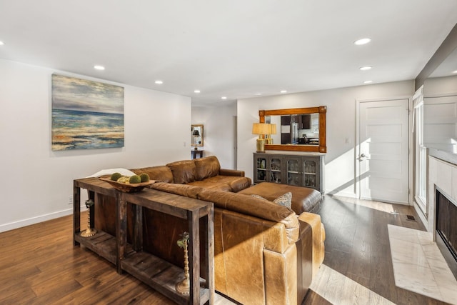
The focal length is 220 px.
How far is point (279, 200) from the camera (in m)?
2.10
